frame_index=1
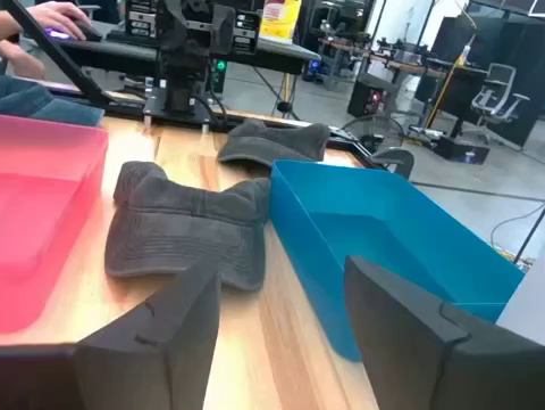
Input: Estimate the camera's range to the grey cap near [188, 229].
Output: Around 31.4 centimetres.
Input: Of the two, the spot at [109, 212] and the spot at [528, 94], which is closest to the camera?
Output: The spot at [109, 212] is closest.
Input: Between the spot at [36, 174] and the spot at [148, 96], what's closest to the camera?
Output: The spot at [36, 174] is closer.
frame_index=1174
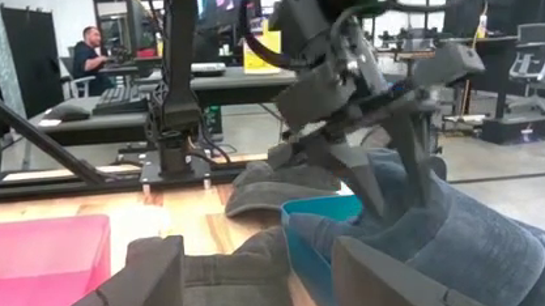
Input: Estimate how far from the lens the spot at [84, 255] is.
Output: About 46.0 centimetres from the camera.
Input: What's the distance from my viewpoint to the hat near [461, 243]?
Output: That's 35.1 centimetres.
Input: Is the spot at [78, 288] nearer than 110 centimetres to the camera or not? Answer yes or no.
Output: Yes
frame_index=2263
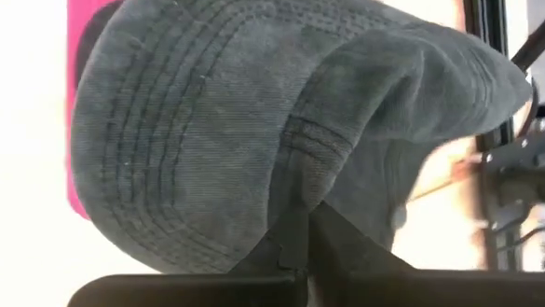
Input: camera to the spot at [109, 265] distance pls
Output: It's roughly 23.9 centimetres from the lens.
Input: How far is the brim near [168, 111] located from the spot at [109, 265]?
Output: ~19.6 centimetres
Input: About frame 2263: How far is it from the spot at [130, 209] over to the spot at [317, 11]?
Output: Around 9.6 centimetres, point to point.
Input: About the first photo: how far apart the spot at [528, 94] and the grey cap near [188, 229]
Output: I'd say 576.4 centimetres.
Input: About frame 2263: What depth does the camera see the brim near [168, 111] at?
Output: That's 10.3 centimetres.
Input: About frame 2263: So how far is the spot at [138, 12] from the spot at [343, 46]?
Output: About 7.0 centimetres.
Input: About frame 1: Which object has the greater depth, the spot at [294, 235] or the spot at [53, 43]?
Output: The spot at [53, 43].
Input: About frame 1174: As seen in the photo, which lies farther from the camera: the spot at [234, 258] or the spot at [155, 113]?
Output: I'd go with the spot at [155, 113].
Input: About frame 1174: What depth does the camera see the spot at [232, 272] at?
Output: About 36.5 centimetres.
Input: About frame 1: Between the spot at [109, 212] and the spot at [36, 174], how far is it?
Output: 11.6 centimetres
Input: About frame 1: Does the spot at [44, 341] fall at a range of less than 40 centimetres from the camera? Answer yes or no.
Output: Yes
